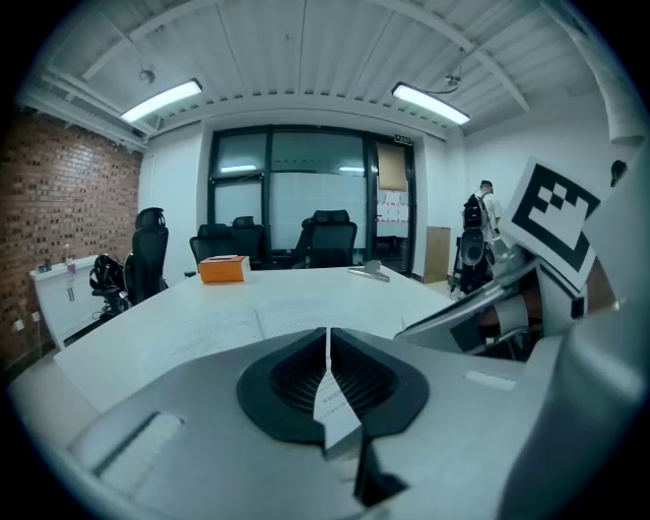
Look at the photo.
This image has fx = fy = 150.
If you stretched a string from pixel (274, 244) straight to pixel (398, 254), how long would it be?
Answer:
2.12 metres.
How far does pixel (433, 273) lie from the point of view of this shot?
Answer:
2.34 metres.
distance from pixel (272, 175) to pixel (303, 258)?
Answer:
1.37 metres.
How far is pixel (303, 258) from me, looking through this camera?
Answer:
1.81 metres.
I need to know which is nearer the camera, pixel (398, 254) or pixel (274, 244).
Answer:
Pixel (274, 244).
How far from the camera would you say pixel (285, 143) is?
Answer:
2.01 metres.
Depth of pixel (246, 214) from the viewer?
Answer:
2.07 metres.
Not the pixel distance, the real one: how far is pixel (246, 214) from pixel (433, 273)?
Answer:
3.19 metres.
